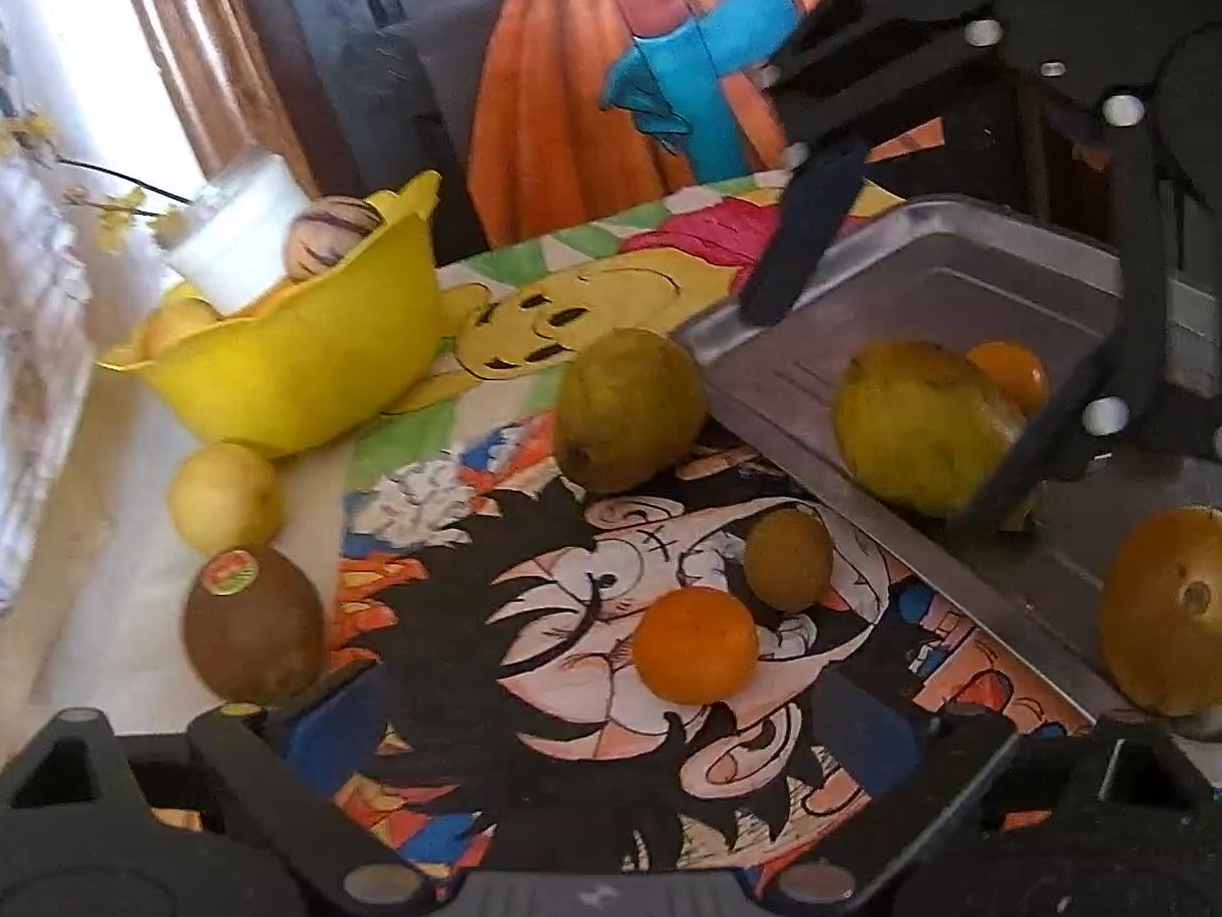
<question>A helper must lay a rope straight from the camera to one object. Which requires the longest rope, the orange seen at (695, 650) or the round speckled fruit seen at (1189, 609)?</question>
<answer>the orange</answer>
<question>Which way, right or left, should the yellow scalloped plastic bowl seen at (324, 352) be pushed, as seen from the camera, to bring it to the middle of the picture?</question>
<answer>right</answer>
<question>To increase the gap between the lumpy yellow-green fruit seen at (629, 411) and the round speckled fruit seen at (1189, 609) by moving only the lumpy yellow-green fruit seen at (629, 411), do I sweep it left or right in the image?</question>
<answer>left</answer>
<question>When a scanner sweeps this picture from top to bottom, does it reach the lumpy yellow-green fruit seen at (629, 411) earlier than the orange seen at (695, 650)?</question>
<answer>yes</answer>
<question>If this photo were rotated 90 degrees counterclockwise, would the lumpy yellow-green fruit seen at (629, 411) end up below or above the round speckled fruit seen at (1189, 609)?</question>
<answer>below</answer>
